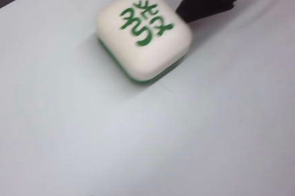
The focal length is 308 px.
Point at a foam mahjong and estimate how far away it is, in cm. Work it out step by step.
Position in the image: (144, 34)
Endpoints: (112, 58), (173, 10)
Apparent span = √((173 - 112)² + (58 - 10)²) = 78 px
Actual span ≈ 9.2 cm
Depth = focal length · actual span / apparent span = 308 · 9.2 / 78 = 36.3 cm
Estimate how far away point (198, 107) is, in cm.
38.5
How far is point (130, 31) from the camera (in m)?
0.350
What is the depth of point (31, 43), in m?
0.399
